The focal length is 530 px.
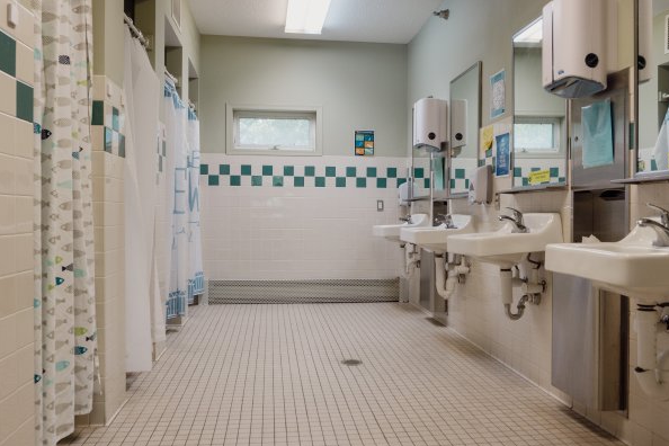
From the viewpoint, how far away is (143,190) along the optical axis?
2733mm

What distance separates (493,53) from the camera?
131 inches

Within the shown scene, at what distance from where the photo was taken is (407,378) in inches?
114

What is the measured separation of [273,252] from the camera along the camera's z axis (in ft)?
17.2

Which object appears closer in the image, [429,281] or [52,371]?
[52,371]

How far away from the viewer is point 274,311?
483 centimetres

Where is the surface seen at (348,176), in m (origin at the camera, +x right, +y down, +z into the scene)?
(0.14, -0.47, 5.33)

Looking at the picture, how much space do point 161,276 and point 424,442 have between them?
1954 mm

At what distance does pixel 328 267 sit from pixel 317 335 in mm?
1450

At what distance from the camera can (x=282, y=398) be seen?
8.49 feet

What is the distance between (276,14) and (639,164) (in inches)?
136

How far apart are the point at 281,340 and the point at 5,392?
2.45m

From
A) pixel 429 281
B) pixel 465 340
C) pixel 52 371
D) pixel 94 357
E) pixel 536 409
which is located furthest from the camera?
pixel 429 281

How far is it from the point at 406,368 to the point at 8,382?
84.7 inches

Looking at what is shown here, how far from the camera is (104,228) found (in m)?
2.19

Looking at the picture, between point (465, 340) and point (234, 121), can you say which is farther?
point (234, 121)

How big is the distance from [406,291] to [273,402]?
296cm

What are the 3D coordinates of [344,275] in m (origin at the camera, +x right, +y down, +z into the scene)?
(0.10, 0.52, 5.32)

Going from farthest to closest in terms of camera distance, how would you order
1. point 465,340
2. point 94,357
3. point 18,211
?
point 465,340, point 94,357, point 18,211

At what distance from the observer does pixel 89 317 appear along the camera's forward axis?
6.69ft

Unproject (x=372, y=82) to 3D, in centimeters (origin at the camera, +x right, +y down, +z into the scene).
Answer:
(38, -141, 539)

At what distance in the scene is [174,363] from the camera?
316 centimetres

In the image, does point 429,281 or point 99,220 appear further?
point 429,281
